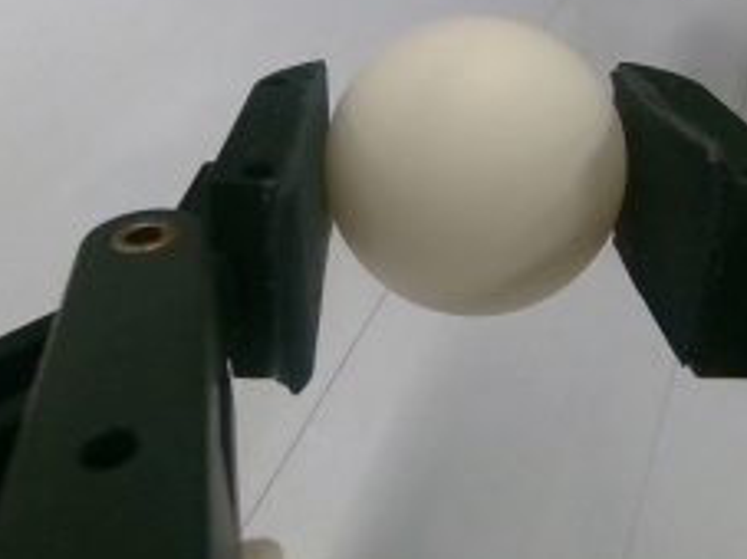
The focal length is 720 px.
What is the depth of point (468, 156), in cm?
9.4
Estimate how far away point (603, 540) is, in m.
0.190
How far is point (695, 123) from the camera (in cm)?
9.1
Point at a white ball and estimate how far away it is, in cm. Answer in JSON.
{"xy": [475, 136], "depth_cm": 9.3}
